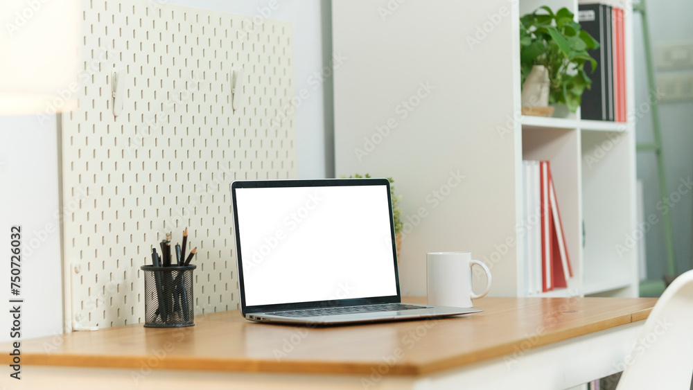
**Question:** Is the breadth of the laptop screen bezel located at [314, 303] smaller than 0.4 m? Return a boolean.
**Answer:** True

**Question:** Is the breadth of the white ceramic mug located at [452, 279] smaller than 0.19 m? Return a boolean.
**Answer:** True

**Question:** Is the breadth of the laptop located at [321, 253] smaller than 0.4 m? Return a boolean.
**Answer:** True

